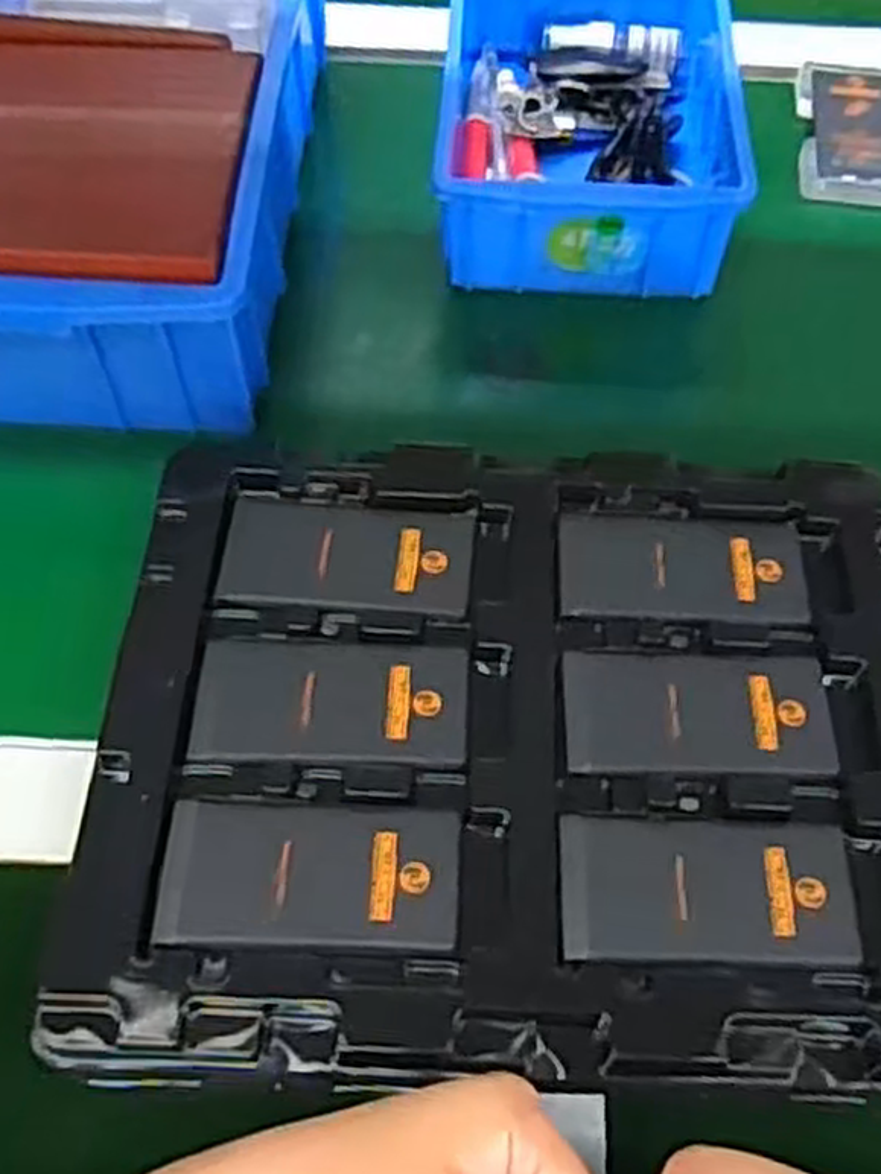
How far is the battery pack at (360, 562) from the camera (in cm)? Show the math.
Endpoints: (223, 546), (471, 571)
True span: about 8.9 cm
Span in the image = sqrt((471 - 223)^2 + (571 - 546)^2) = 249 px
Focal length: about 1090 px
Distance = focal length * true span / span in the image = 1090 * 8.9 / 249 = 39.0 cm
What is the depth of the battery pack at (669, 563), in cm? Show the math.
Endpoints: (558, 566), (806, 578)
True span: about 9.0 cm
Span in the image = sqrt((806 - 558)^2 + (578 - 566)^2) = 248 px
Distance = focal length * true span / span in the image = 1090 * 9.0 / 248 = 39.6 cm
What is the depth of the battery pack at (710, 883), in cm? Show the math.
Endpoints: (561, 889), (854, 896)
True span: about 9.0 cm
Span in the image = sqrt((854 - 561)^2 + (896 - 889)^2) = 293 px
Distance = focal length * true span / span in the image = 1090 * 9.0 / 293 = 33.5 cm
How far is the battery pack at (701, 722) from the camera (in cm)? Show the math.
Endpoints: (563, 713), (830, 717)
True span: about 9.0 cm
Span in the image = sqrt((830 - 563)^2 + (717 - 713)^2) = 267 px
Distance = focal length * true span / span in the image = 1090 * 9.0 / 267 = 36.7 cm
